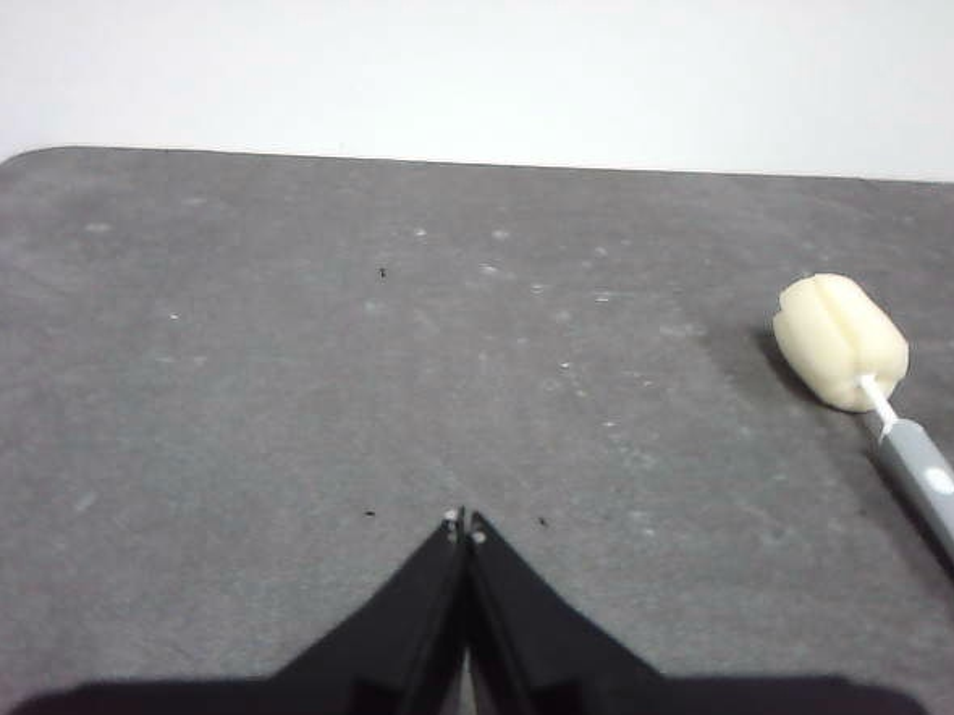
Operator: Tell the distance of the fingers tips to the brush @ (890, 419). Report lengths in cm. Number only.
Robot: 30.9
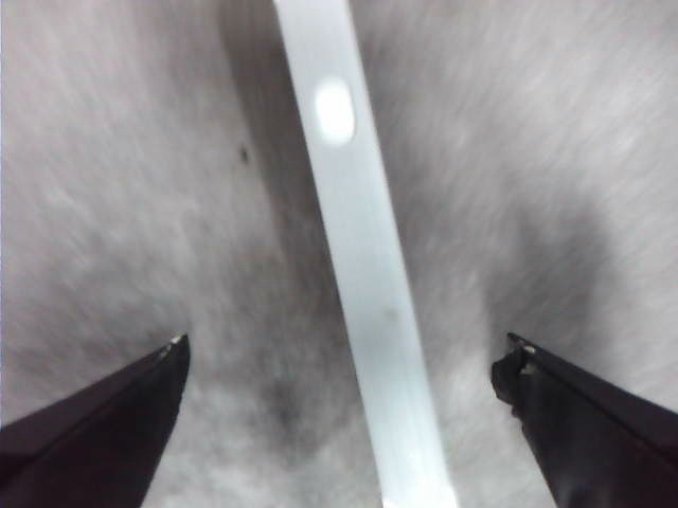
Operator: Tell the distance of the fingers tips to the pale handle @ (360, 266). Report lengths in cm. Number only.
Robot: 2.7
